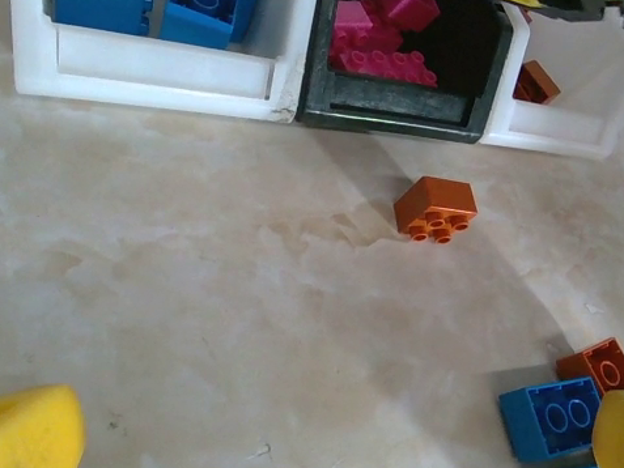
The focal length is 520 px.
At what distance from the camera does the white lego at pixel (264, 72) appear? Not visible.
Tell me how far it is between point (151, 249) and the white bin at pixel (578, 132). 28.2cm.
